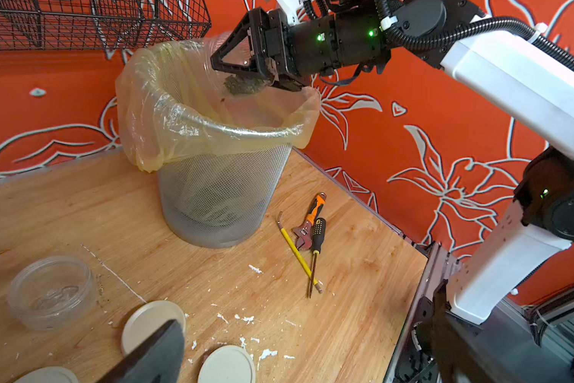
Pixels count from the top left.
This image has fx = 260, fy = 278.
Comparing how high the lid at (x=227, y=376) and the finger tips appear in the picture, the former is lower.
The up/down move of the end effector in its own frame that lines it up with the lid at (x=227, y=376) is 31.0 centimetres down.
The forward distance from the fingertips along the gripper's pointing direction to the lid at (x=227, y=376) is 15.2 centimetres.
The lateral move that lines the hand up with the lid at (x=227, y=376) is 11.5 centimetres left.
